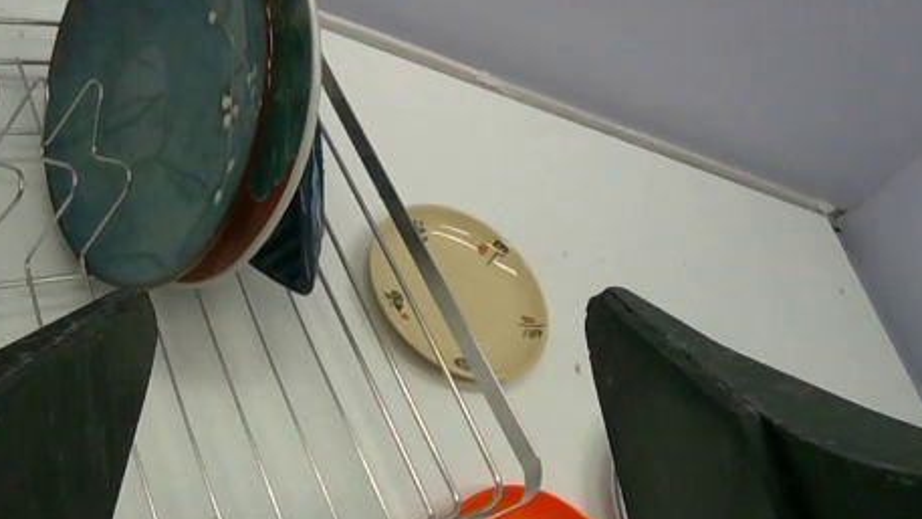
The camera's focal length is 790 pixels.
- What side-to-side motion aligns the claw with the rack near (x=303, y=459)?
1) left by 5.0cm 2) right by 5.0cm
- 1)
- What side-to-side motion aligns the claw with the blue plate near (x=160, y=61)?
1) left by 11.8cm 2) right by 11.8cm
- 1)
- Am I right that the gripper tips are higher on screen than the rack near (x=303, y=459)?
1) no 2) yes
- 2)
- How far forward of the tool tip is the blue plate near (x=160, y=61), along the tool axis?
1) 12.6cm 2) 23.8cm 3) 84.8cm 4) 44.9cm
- 2)
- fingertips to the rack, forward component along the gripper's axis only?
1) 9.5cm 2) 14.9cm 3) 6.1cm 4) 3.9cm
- 1)
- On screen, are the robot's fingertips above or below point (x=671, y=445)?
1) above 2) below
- 1)
